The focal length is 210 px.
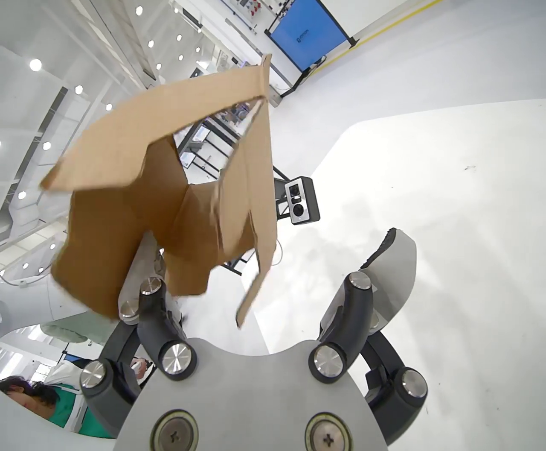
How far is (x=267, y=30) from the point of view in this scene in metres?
3.399

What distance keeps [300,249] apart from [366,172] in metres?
0.241

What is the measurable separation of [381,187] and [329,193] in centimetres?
14.7

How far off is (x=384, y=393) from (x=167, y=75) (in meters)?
6.725

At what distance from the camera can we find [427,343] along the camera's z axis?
0.233 meters

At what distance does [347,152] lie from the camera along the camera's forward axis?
56.9 centimetres

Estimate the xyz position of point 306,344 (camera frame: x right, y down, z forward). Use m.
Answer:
(0.014, 0.038, 0.065)

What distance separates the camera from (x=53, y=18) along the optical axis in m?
2.449

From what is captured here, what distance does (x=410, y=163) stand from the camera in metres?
0.382

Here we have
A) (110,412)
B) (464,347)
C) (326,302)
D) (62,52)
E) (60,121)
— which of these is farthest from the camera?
(60,121)

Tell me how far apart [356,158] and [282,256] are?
0.326 m

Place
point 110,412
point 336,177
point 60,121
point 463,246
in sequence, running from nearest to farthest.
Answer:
point 110,412
point 463,246
point 336,177
point 60,121

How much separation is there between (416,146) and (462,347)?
0.350 meters

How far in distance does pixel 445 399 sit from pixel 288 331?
0.869 feet

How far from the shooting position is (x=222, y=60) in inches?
187.31

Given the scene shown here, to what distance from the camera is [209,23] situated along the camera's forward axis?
11.241ft

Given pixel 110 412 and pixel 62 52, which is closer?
pixel 110 412

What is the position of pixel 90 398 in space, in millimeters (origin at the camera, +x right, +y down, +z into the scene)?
(-53, 55, 60)

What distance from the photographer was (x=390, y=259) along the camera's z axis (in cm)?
8.2

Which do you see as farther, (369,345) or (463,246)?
(463,246)

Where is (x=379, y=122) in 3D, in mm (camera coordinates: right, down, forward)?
(308, -263, 516)

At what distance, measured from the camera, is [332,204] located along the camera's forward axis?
1.669ft

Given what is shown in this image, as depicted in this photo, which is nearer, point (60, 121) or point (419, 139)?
point (419, 139)
